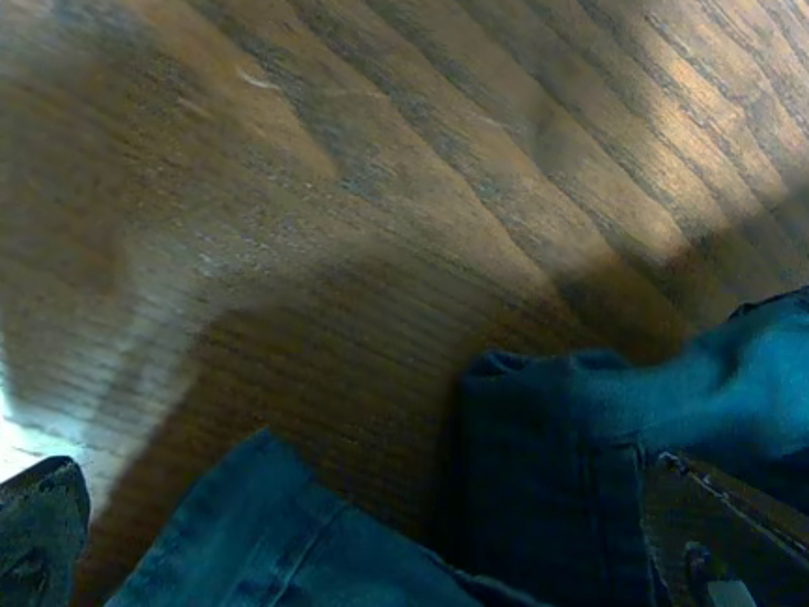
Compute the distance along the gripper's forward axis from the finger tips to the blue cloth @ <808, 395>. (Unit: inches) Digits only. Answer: 1.6
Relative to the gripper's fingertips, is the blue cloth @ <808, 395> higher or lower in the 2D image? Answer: higher
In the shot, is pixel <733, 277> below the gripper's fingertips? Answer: no
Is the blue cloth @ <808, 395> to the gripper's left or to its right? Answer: right
